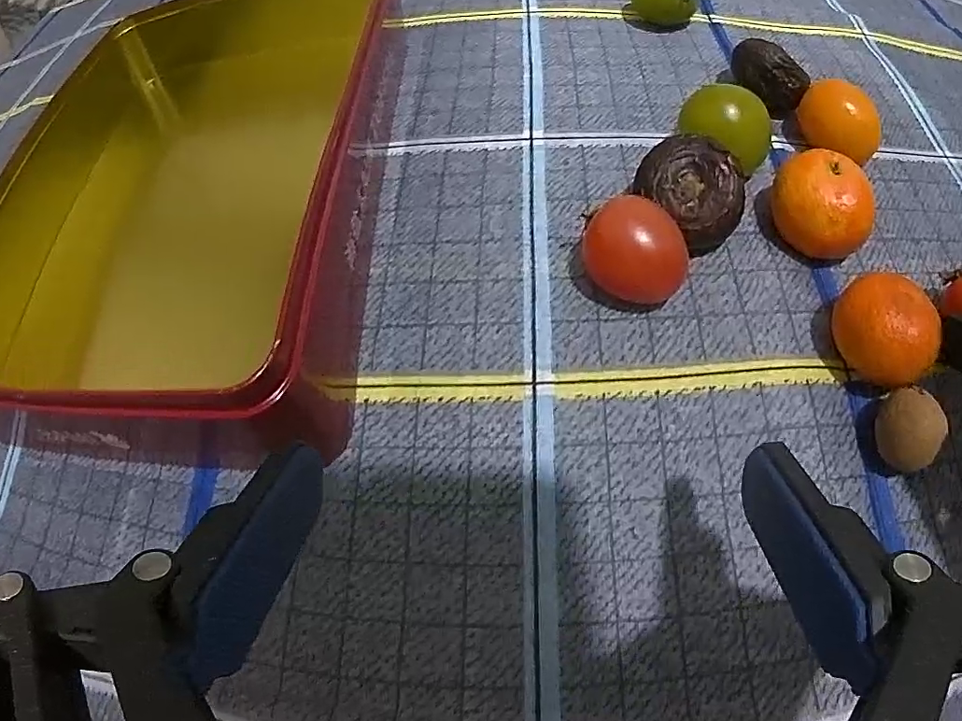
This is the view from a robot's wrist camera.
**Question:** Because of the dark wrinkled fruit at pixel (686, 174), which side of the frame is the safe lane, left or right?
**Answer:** left

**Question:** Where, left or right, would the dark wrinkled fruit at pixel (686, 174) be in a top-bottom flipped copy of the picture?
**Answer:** right

